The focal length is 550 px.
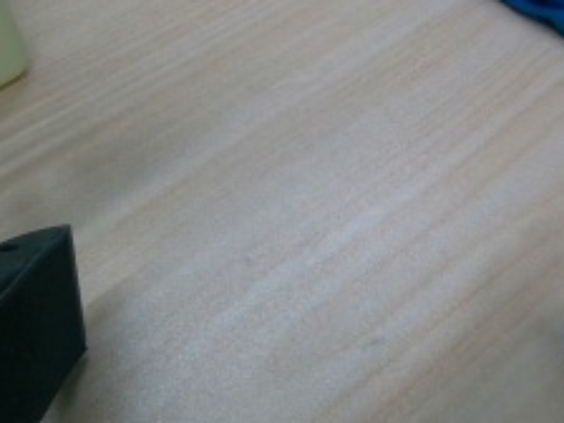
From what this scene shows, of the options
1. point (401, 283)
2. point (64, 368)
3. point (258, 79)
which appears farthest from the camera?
point (258, 79)

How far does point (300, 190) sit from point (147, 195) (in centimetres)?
3.2

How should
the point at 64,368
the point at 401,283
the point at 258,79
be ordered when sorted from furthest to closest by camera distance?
the point at 258,79 → the point at 401,283 → the point at 64,368

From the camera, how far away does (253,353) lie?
9.8 centimetres

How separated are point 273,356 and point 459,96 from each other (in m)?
0.076

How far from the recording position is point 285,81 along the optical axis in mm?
131

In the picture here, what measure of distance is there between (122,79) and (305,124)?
0.046 m

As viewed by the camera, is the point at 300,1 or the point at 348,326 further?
the point at 300,1

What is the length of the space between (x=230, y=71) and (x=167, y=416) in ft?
0.262

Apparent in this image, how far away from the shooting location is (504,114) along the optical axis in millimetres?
127

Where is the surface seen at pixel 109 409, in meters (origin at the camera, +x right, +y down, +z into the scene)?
(-0.029, 0.033, 0.092)

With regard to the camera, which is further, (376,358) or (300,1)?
(300,1)

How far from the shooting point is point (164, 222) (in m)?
0.111

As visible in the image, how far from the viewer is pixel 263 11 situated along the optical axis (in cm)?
14.4

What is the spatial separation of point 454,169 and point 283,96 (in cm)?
4.2

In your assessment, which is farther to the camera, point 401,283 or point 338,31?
point 338,31

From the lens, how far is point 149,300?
102mm

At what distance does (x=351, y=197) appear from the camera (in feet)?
0.376

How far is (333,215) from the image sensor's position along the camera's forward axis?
113mm

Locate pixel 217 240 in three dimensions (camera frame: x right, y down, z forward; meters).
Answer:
(-0.013, 0.006, 0.109)

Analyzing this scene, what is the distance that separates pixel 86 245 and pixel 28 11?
0.075m

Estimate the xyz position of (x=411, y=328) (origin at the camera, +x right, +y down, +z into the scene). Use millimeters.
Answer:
(24, 21, 100)

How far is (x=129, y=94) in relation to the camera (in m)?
0.129
